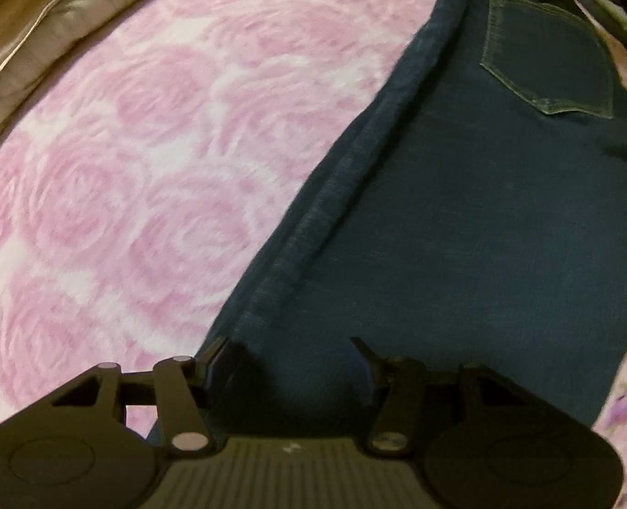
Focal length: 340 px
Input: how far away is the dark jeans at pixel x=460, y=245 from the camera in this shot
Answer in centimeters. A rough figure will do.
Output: Roughly 17 centimetres
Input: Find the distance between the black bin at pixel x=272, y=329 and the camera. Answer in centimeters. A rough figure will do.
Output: Black bin not found
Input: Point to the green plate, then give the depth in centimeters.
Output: Not in this picture
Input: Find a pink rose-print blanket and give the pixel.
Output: x=126, y=190
